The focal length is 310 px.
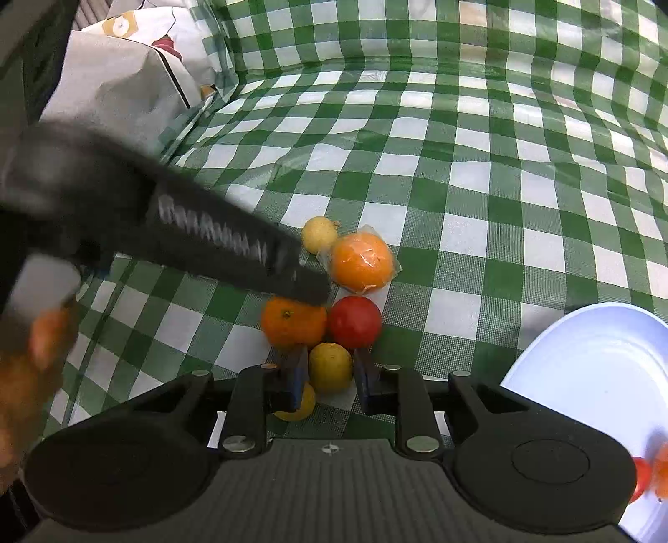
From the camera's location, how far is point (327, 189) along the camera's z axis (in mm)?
245

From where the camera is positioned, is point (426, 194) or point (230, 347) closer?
point (230, 347)

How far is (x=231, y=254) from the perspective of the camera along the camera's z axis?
0.235 feet

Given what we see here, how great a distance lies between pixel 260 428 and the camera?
0.208 feet

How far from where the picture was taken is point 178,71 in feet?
0.988

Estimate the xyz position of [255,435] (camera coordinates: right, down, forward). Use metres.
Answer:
(-0.016, 0.034, 0.060)

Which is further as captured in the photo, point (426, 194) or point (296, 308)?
point (426, 194)

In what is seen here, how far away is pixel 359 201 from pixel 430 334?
11.3cm

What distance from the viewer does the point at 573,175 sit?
8.01 inches

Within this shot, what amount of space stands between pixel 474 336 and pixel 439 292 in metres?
0.036

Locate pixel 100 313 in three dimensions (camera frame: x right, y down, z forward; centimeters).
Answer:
(-21.2, 3.2, 22.9)

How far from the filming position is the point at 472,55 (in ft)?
0.911

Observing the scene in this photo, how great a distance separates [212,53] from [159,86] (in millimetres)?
91

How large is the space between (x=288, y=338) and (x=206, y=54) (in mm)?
404

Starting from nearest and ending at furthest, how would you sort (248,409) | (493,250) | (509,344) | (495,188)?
(248,409) → (509,344) → (493,250) → (495,188)

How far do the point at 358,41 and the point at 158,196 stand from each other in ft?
1.279

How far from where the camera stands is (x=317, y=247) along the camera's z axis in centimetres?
20.9

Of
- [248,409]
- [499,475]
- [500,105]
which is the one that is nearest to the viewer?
[499,475]

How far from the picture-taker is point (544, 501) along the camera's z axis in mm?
34

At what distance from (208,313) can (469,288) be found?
0.583ft

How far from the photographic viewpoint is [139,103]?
27.7 centimetres

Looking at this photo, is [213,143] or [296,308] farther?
[213,143]

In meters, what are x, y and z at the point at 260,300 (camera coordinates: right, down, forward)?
(-0.049, 0.014, 0.211)
